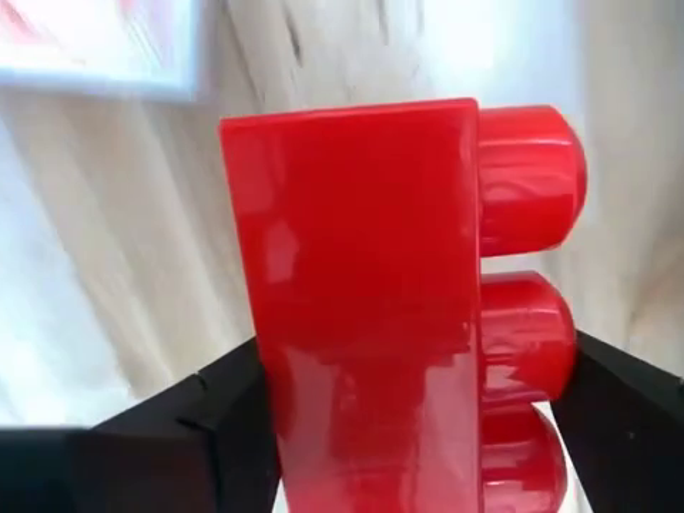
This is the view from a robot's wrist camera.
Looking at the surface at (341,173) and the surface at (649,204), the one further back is the surface at (649,204).
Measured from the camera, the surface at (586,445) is 81 mm away.
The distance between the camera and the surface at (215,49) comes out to 139 mm.
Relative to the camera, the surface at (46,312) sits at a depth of 169 mm.
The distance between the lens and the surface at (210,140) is 147 mm.
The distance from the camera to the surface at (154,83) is 125 mm.
